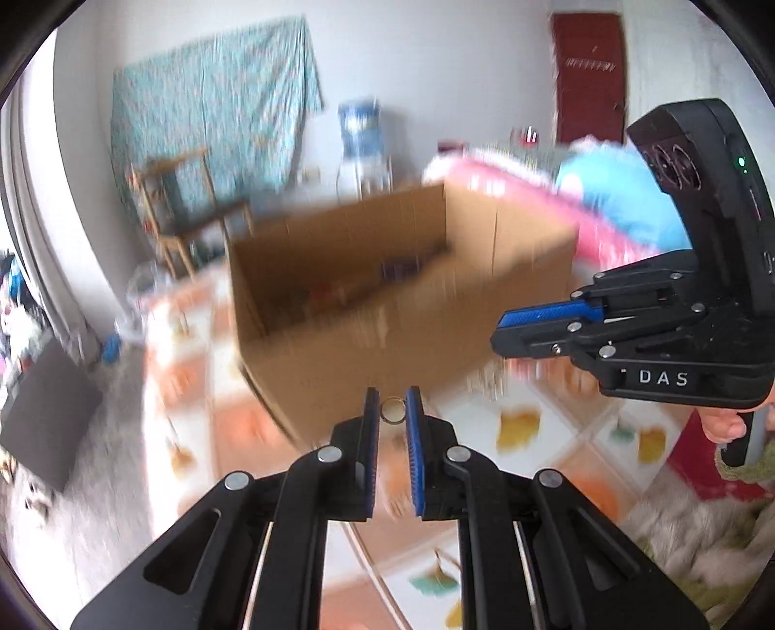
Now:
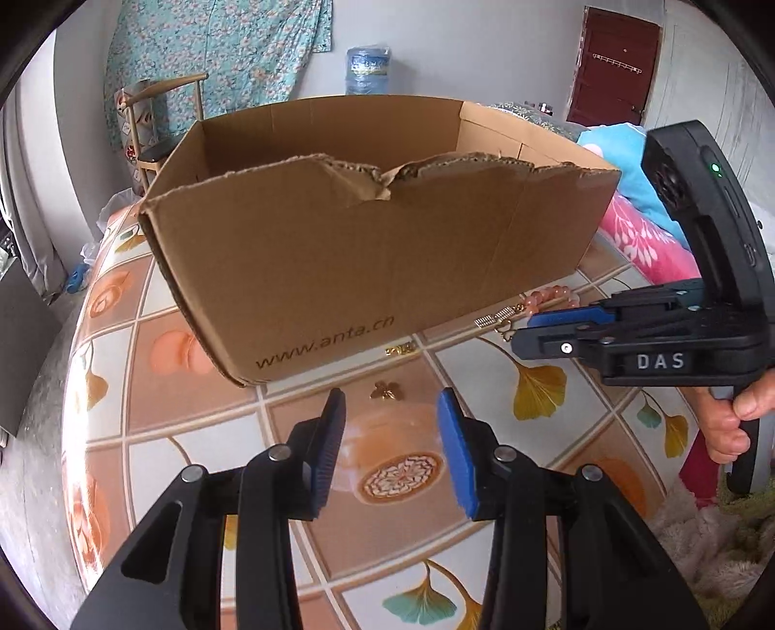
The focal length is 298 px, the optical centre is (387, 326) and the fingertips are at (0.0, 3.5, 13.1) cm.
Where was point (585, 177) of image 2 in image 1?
[538, 261]
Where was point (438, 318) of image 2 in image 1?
[435, 384]
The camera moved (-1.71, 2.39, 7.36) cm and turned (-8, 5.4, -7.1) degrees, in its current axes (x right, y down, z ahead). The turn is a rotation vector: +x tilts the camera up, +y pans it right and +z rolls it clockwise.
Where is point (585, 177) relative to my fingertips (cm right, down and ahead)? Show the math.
Same point in image 1: (538, 261)
Lens distortion: too large to triangulate
Depth ≈ 13.6 cm
Right of the camera ≈ 12.1 cm
Down from the camera ≈ -9.1 cm
From the fingertips = (right, down, depth) − fingertips = (12.1, -9.1, 13.6) − (0.0, 3.5, 13.1) = (12.1, -12.6, 0.5) cm
Between the fingers? no
